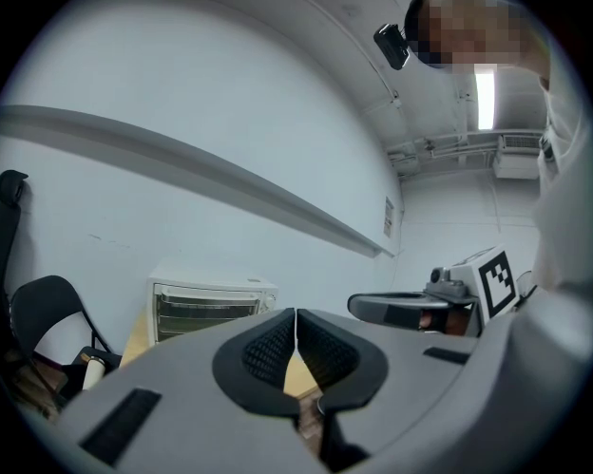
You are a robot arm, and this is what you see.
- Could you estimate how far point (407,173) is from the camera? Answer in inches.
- 100.0 inches or so.
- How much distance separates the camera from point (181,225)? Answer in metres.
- Roughly 0.610 metres from the viewpoint.
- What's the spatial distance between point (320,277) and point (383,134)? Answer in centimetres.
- Straight line: 252.1 centimetres.
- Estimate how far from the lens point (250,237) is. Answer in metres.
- It's about 0.857 metres away.
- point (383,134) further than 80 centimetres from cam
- yes
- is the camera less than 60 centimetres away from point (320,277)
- no
